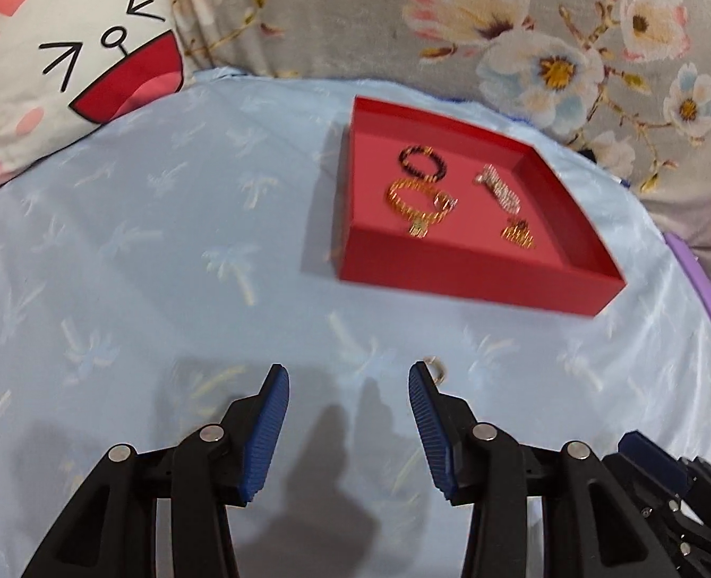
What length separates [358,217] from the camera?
0.26 m

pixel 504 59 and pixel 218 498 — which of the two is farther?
pixel 504 59

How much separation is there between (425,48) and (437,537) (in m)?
0.56

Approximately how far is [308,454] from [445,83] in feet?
1.75

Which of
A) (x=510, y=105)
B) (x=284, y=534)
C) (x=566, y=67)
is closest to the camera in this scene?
(x=284, y=534)

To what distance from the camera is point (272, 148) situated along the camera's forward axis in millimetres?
300

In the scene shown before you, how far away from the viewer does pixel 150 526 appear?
53 mm

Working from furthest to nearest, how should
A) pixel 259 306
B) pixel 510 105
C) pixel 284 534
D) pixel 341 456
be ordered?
1. pixel 510 105
2. pixel 259 306
3. pixel 341 456
4. pixel 284 534

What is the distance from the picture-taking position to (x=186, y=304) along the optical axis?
6.90 inches

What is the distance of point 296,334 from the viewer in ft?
0.59

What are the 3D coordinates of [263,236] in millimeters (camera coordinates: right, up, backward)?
(-66, 37, -224)

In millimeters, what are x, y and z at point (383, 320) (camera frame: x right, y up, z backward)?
(17, -19, -199)

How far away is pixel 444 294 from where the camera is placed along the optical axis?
0.22 meters

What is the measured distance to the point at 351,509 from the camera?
125 mm

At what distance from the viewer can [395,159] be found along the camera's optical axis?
0.33m

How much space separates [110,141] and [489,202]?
0.45 m

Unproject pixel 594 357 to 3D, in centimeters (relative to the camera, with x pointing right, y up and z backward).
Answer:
(20.0, -5.7, -21.5)

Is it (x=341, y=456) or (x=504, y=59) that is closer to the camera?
(x=341, y=456)

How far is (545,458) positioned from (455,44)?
20.56 inches

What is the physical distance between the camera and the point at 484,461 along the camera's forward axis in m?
0.07

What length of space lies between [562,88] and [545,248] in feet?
1.11

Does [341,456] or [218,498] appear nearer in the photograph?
[218,498]
